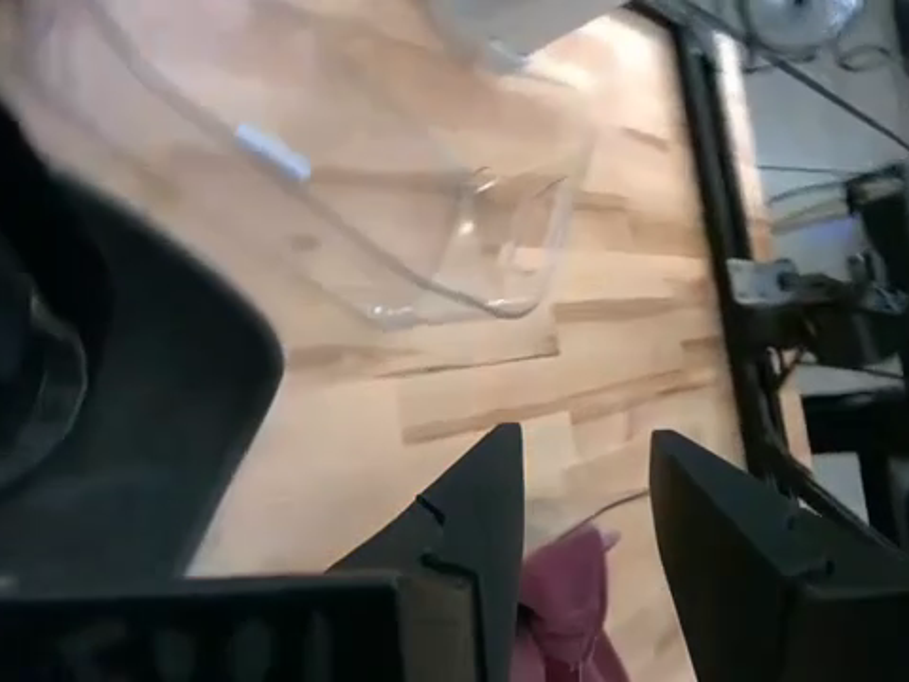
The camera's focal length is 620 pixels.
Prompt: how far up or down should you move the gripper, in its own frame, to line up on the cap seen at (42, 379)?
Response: It's 4.0 centimetres down.

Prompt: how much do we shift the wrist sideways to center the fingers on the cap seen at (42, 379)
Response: 21.0 centimetres left, more or less.

